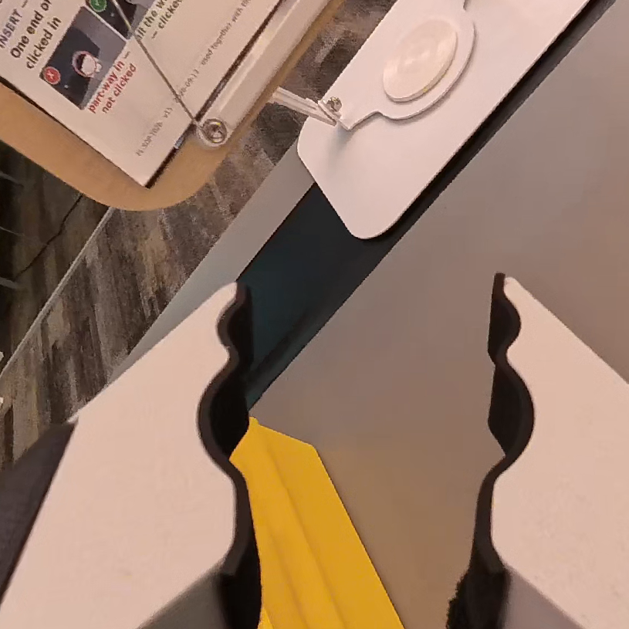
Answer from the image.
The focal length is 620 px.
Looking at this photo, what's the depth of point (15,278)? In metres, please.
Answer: It's about 3.72 m away.
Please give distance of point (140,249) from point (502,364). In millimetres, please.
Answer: The distance is about 2586 mm.
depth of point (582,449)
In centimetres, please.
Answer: It's 8 cm away.
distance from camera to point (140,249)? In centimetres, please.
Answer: Its depth is about 258 cm.
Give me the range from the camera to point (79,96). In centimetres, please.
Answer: That's 32 cm.
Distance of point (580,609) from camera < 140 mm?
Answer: yes
